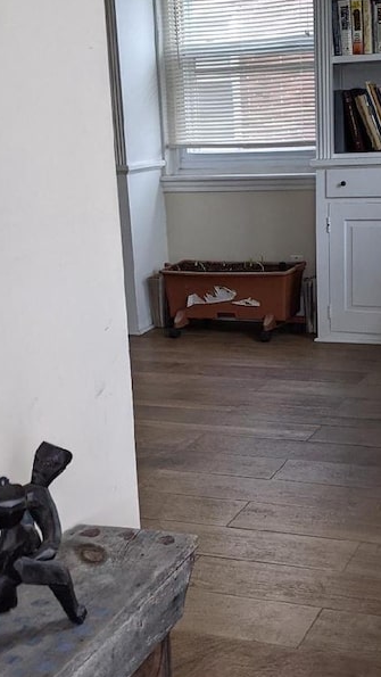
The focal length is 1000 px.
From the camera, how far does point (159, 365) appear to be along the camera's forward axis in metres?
4.61

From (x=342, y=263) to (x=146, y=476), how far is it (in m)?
1.98

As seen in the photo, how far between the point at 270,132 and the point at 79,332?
3.90 meters

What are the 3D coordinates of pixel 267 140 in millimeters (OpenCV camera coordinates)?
(414, -1056, 5338)

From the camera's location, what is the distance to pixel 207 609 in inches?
92.0

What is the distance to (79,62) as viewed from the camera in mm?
1605

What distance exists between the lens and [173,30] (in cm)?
544

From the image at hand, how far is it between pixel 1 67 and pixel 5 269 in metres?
0.28

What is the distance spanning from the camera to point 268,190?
5326mm

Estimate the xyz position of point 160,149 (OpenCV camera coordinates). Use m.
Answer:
(-0.16, -1.05, 5.57)

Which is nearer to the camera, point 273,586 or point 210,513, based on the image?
point 273,586

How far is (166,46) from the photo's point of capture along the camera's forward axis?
5.48 m

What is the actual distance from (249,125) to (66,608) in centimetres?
435

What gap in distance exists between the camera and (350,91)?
4.71 metres

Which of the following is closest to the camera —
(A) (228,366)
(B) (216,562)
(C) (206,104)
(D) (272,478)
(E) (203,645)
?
(E) (203,645)

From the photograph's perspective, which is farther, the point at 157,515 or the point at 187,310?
the point at 187,310

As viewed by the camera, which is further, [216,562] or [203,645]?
[216,562]

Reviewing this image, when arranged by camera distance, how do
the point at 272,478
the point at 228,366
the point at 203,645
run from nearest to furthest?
1. the point at 203,645
2. the point at 272,478
3. the point at 228,366

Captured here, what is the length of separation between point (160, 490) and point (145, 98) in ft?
9.51

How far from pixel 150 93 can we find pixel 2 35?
4.13 metres

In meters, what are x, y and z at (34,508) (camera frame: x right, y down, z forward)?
(-0.20, 0.22, 1.32)

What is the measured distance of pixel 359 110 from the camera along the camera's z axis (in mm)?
4681

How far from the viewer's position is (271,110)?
5300mm
